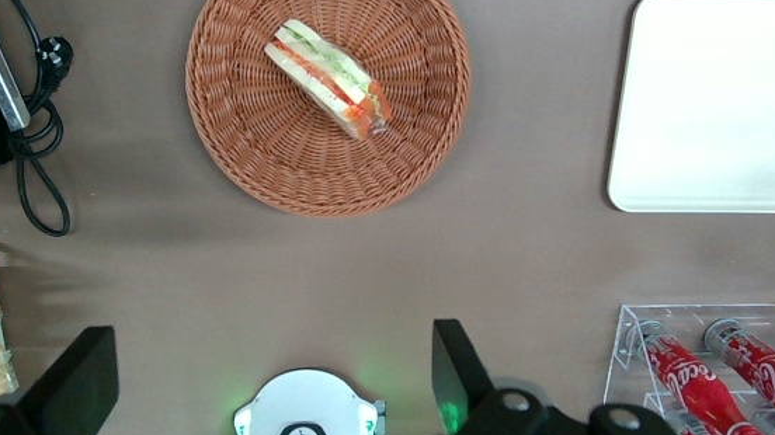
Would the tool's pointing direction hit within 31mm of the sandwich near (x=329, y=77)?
No

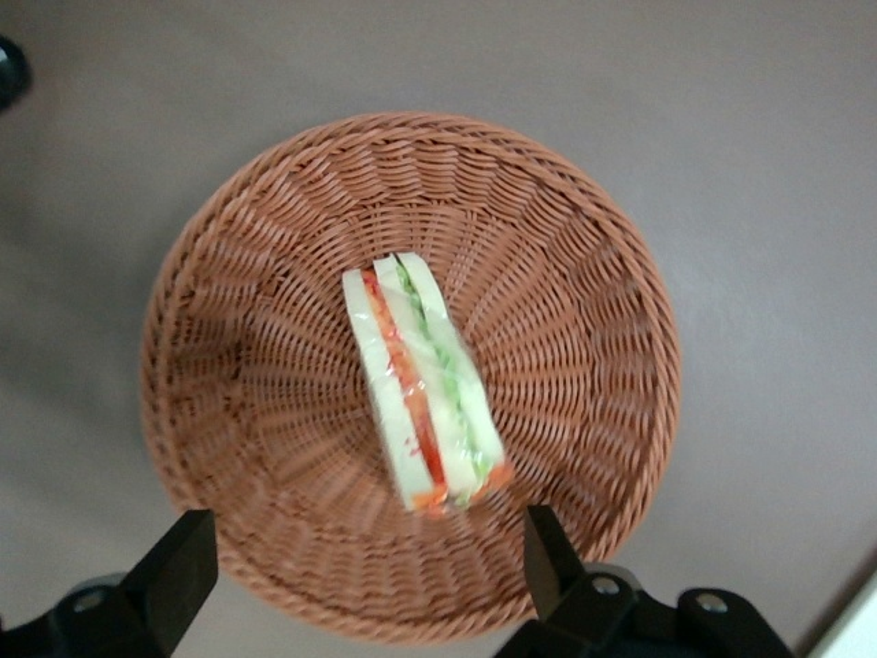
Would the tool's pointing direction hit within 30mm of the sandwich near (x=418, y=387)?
Yes

